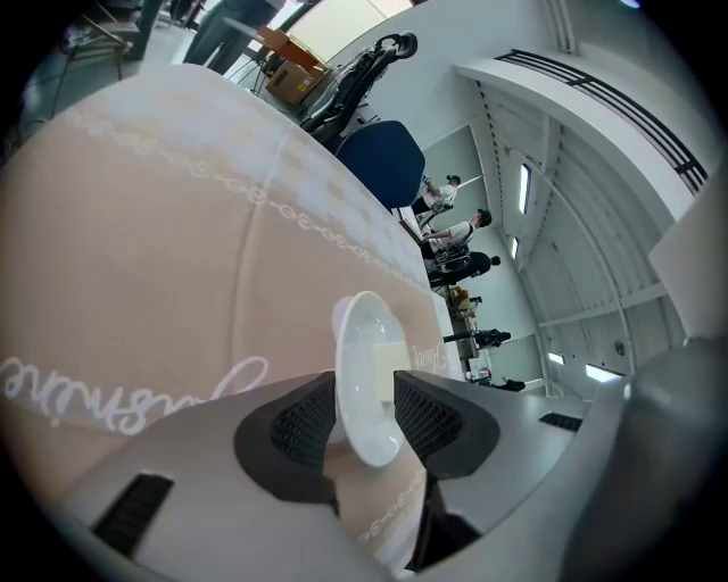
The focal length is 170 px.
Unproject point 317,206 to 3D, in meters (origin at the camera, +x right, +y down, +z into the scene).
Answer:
(-0.053, -0.094, 0.179)

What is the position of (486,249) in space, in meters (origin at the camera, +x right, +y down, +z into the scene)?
(3.761, -1.248, 4.621)

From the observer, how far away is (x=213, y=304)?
0.075 meters

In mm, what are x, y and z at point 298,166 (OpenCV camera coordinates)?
(-79, -146, 170)

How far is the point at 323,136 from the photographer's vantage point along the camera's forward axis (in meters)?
0.643

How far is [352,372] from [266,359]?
0.232ft

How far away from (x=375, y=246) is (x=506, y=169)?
15.255ft

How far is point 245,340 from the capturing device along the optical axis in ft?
0.274

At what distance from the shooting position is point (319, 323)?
5.16 inches

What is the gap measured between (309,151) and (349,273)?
0.609 ft

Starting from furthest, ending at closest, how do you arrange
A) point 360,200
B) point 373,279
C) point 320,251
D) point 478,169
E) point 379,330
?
1. point 478,169
2. point 360,200
3. point 373,279
4. point 379,330
5. point 320,251

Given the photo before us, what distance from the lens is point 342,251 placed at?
0.190 meters

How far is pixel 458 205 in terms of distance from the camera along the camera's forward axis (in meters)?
4.285

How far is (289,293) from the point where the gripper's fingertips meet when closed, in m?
0.081

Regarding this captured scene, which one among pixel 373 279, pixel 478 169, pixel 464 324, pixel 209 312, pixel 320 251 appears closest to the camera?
pixel 209 312

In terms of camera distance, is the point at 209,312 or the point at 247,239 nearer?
the point at 209,312

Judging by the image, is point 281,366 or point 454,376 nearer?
point 281,366

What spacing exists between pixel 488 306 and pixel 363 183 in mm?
5282

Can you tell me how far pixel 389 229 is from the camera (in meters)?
0.341

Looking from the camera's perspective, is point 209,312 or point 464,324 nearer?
point 209,312

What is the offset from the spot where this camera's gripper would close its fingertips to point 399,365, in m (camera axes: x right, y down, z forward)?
(0.034, 0.039, 0.086)

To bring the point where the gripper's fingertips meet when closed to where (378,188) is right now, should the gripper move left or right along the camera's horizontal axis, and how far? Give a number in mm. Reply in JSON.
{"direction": "right", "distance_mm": 56}

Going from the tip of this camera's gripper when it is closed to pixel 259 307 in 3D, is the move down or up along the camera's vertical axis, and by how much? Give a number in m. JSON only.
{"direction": "up", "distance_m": 0.042}

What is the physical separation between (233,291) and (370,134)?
0.807 meters

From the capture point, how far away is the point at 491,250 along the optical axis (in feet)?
14.923

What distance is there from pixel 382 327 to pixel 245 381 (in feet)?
0.480

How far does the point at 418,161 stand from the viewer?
0.693 meters
